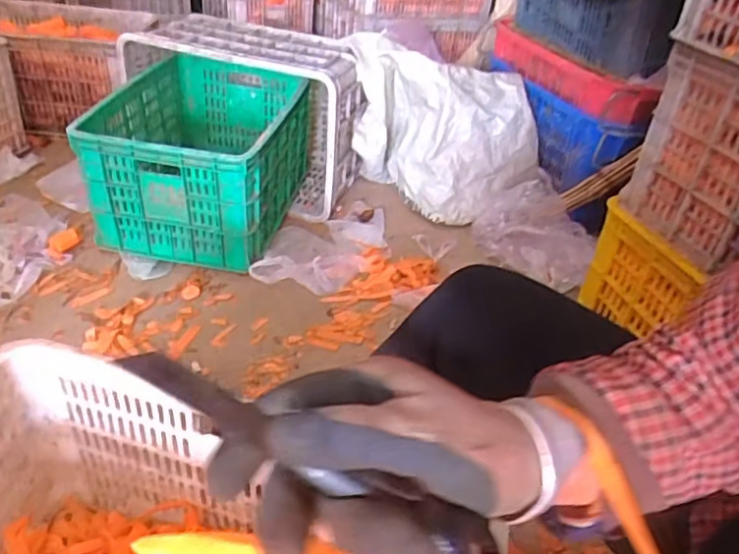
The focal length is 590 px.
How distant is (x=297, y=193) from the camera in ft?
4.705

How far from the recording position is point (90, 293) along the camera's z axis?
3.587 ft

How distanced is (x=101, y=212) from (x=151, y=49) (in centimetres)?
42.8

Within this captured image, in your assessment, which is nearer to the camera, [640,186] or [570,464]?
[570,464]

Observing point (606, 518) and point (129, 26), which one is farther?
point (129, 26)

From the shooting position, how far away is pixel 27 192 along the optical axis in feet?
4.462

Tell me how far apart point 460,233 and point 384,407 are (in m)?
1.143

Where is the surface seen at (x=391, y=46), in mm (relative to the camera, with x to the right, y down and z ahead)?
(49, -514, 1327)

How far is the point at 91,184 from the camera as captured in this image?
1.115 m

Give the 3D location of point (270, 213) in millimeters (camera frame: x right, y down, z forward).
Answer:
(-211, -136, 1274)

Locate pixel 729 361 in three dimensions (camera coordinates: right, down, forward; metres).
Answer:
(0.200, 0.047, 0.331)

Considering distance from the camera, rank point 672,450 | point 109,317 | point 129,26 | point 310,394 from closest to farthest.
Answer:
point 310,394 < point 672,450 < point 109,317 < point 129,26

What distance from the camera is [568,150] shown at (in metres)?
1.371

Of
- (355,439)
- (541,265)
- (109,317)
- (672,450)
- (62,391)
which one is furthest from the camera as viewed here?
(541,265)

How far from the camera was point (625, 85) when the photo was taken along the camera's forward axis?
1.224 metres

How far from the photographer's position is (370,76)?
53.52 inches

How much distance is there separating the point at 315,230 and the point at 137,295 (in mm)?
415

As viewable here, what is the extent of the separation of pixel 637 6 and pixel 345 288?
83.9 cm

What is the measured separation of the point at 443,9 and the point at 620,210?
1309 mm

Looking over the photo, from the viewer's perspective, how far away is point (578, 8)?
1359 mm

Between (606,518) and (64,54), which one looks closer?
(606,518)

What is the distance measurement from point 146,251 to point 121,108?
310 millimetres

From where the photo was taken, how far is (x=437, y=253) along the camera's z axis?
1.299m
